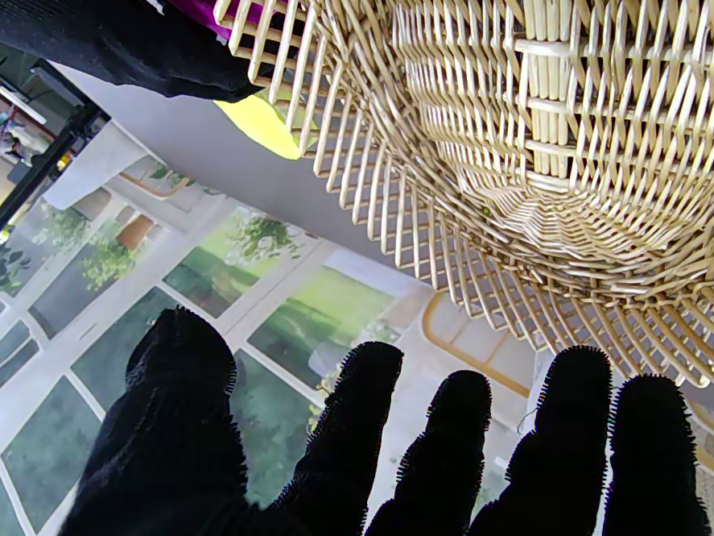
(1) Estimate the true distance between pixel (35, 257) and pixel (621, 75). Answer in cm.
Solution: About 110.7 cm
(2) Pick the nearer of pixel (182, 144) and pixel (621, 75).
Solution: Pixel (621, 75)
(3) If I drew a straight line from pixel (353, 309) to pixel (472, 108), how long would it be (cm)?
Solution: About 43.3 cm
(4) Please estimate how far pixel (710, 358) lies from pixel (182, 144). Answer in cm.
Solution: About 76.4 cm
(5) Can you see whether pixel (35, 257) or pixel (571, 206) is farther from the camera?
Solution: Pixel (35, 257)
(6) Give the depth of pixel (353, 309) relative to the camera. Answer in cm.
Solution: About 62.6 cm
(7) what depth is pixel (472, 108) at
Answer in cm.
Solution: About 22.0 cm
